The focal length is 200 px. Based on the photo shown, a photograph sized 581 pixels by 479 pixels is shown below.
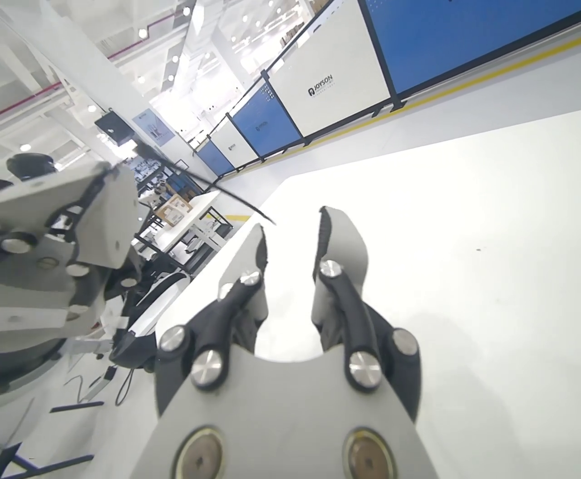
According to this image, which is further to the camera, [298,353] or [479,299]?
[298,353]

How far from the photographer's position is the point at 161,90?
4.609 metres

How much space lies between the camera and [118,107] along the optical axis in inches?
119.29

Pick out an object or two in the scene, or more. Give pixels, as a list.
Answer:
- zip tie (217,188)

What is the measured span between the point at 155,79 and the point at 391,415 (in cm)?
643.8

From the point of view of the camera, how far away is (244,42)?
178.76 inches

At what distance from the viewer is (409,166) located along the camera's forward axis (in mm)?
360

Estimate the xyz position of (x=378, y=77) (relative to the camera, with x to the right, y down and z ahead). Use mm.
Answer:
(798, -1585, 2168)

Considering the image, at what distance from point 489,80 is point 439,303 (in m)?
2.288

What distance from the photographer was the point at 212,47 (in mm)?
4486

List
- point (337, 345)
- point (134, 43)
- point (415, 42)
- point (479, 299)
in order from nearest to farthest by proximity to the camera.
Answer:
point (337, 345), point (479, 299), point (415, 42), point (134, 43)

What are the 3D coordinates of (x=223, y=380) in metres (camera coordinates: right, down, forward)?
(-0.022, 0.043, 0.055)

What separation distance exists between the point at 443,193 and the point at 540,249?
0.122 metres

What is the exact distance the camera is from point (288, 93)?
272.4 centimetres

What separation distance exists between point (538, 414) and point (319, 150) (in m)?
2.820

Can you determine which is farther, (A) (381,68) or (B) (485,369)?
(A) (381,68)

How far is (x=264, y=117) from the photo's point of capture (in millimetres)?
3201

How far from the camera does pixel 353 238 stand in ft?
0.325
